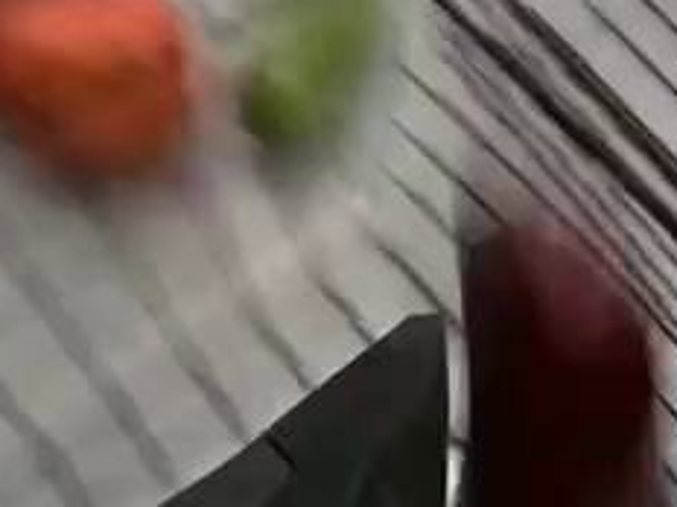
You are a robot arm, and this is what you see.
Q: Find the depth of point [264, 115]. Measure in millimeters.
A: 410
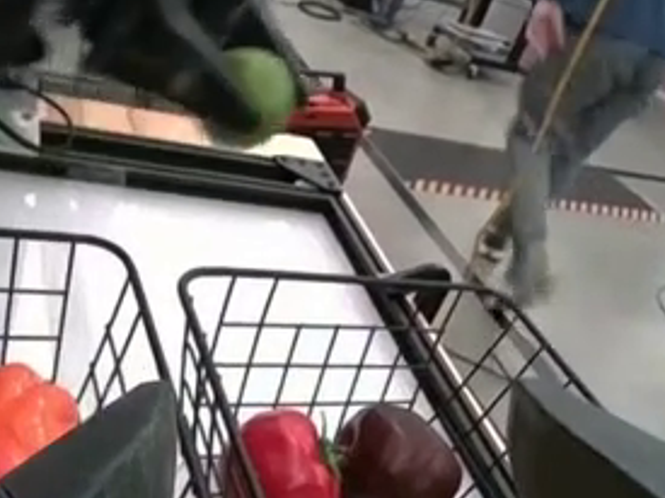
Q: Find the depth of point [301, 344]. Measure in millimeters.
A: 621
